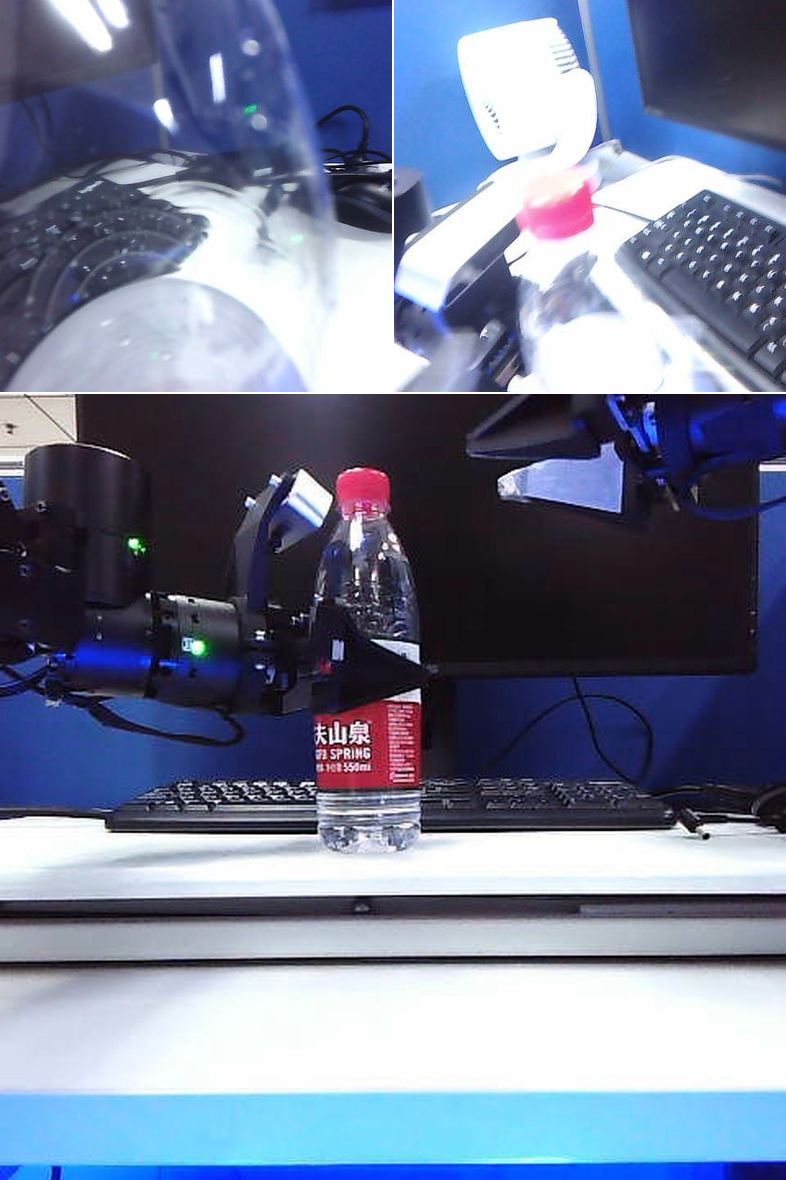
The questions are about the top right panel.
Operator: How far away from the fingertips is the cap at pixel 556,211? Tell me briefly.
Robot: The fingertips are 73 millimeters from the cap at pixel 556,211.
